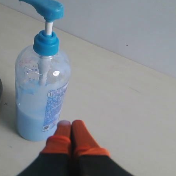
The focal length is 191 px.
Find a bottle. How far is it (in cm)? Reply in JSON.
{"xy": [42, 85], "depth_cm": 26.8}
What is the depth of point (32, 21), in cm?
70.5
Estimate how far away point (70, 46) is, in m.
0.631
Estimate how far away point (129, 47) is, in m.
0.612
